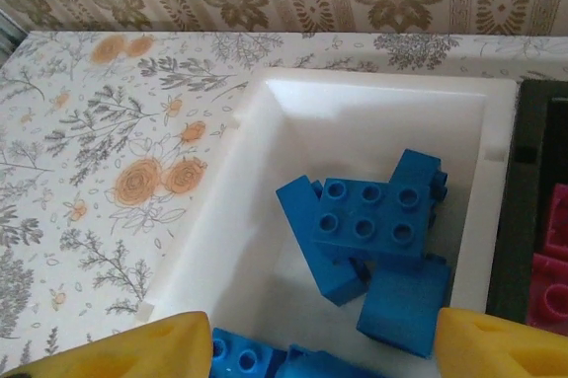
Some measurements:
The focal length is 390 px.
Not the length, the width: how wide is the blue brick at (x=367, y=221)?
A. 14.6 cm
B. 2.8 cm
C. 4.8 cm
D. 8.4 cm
C. 4.8 cm
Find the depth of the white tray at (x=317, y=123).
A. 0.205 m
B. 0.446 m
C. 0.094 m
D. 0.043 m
A. 0.205 m
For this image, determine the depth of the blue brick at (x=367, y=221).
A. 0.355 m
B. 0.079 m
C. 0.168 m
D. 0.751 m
C. 0.168 m
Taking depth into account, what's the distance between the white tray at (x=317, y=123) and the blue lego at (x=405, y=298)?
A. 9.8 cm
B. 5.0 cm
A. 9.8 cm
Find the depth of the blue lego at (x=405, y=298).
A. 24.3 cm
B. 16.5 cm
B. 16.5 cm
